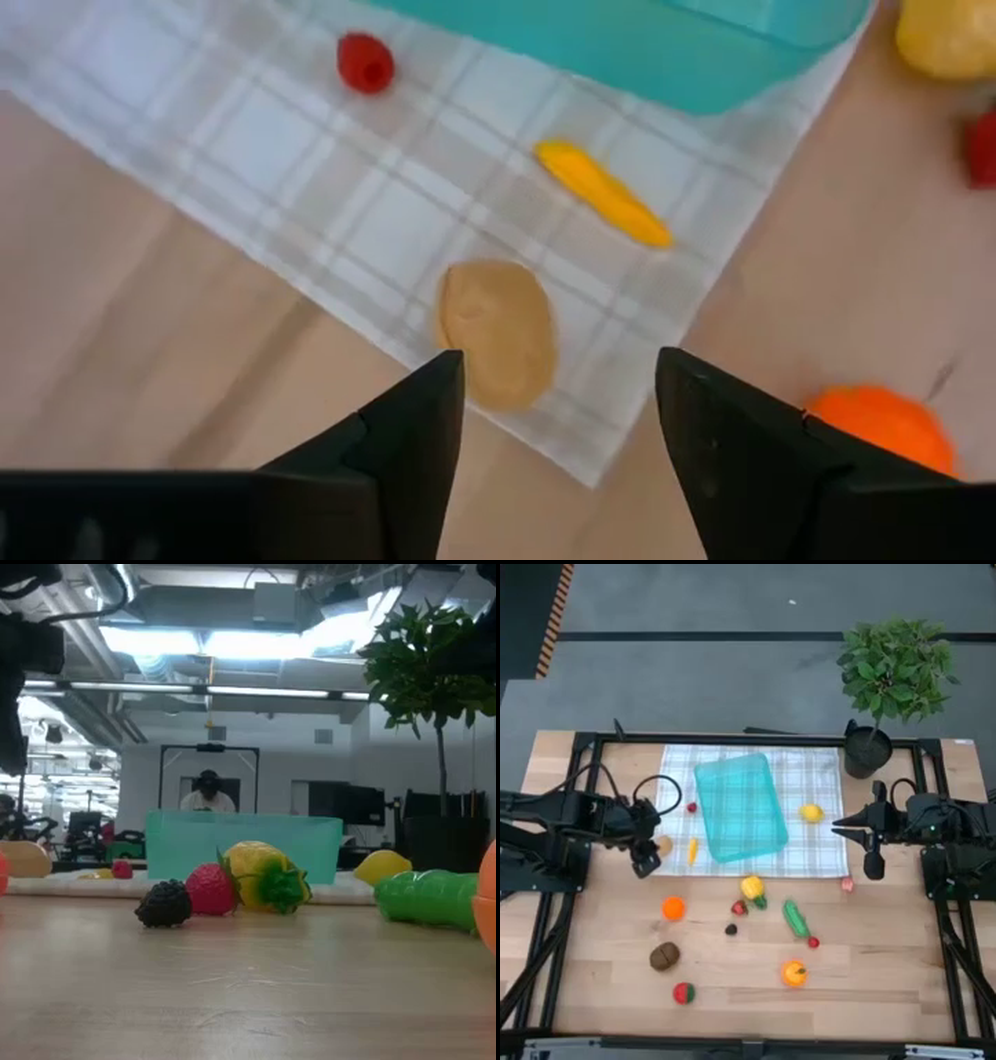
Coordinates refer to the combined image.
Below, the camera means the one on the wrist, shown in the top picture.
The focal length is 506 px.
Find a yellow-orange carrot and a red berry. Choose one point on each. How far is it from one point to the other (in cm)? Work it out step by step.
Yellow-orange carrot: at (601, 194), depth ≈ 20.4 cm
Red berry: at (363, 63), depth ≈ 20.4 cm
Gap in the image plane ≈ 11.0 cm
Depth gap = 20.4 - 20.4 = 0.0 cm
Distance = √(gap in the image plane² + depth gap²) = √(11.0² + 0.0²) = 11.0 cm
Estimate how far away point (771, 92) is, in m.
0.22
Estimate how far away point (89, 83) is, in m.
0.20
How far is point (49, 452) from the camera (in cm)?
18.4
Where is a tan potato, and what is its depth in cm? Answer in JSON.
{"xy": [497, 330], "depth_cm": 17.7}
